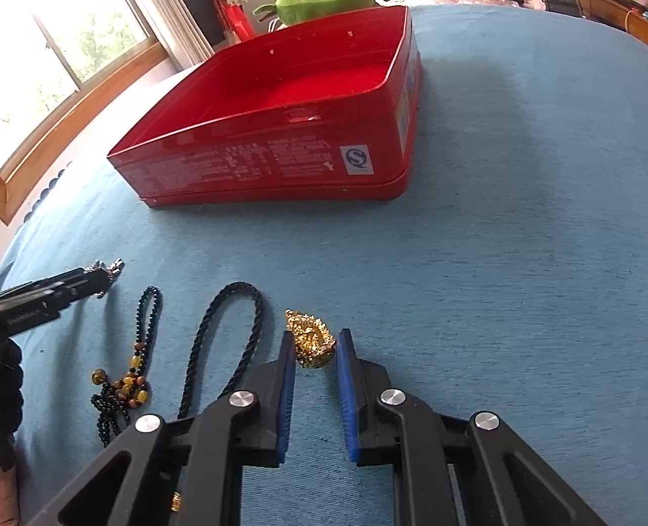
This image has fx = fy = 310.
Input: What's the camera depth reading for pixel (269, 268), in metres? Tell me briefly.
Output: Looks like 0.171 m.
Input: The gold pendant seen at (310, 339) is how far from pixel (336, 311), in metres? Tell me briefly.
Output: Roughly 0.022 m in a straight line.
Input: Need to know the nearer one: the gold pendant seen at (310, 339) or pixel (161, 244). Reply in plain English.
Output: The gold pendant seen at (310, 339), by the look of it.
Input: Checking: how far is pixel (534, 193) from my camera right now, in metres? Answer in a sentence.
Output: Pixel (534, 193) sits about 0.143 m away.
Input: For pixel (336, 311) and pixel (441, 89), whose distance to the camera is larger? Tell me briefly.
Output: Probably pixel (441, 89).
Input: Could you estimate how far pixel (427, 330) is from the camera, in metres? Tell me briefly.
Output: About 0.125 m from the camera.
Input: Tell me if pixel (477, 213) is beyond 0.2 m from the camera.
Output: No
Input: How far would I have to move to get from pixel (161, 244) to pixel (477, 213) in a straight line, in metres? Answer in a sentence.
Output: I get 0.220 m.
